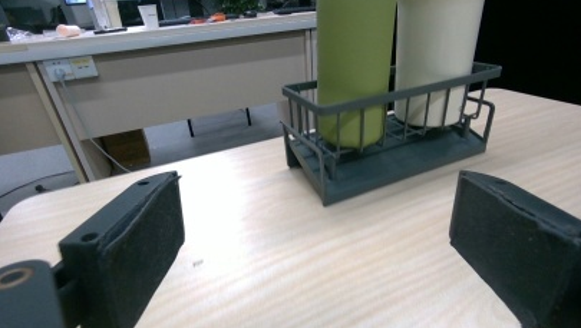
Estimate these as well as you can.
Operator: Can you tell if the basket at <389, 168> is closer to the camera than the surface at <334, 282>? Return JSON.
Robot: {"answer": false}
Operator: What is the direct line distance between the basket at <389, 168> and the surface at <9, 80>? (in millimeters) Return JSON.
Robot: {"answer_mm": 1490}
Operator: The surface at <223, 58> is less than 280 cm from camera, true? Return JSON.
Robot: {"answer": true}
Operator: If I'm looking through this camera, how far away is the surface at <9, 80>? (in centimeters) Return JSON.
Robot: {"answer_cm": 118.7}
